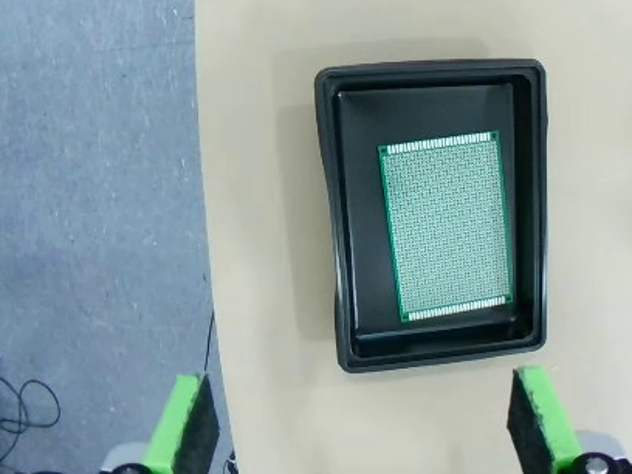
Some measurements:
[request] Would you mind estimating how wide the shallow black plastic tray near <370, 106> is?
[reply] Approximately 5.2 inches
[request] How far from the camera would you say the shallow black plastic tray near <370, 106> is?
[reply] Approximately 13.4 inches
